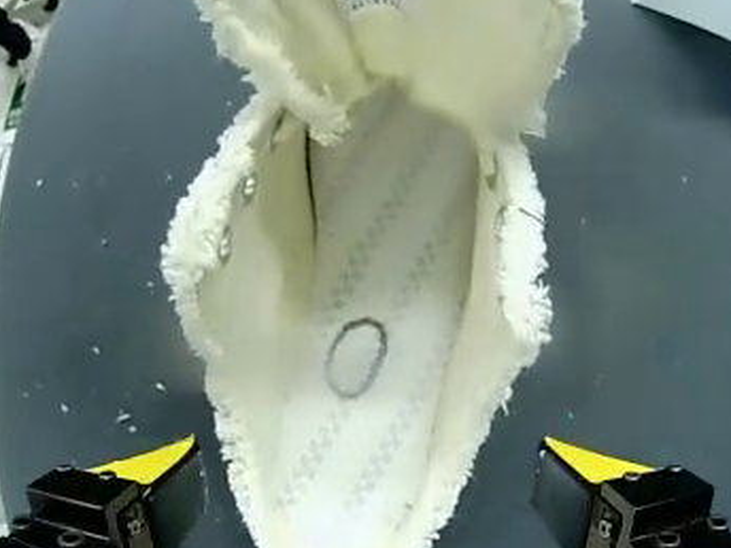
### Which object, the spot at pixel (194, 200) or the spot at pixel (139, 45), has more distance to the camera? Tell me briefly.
The spot at pixel (139, 45) sits farther back.

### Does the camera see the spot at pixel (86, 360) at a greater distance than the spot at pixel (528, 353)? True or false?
true

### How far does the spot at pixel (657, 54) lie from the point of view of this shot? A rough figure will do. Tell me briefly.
About 215 millimeters from the camera.

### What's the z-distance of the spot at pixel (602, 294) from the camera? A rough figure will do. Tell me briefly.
The camera is 193 millimeters from the spot at pixel (602, 294).

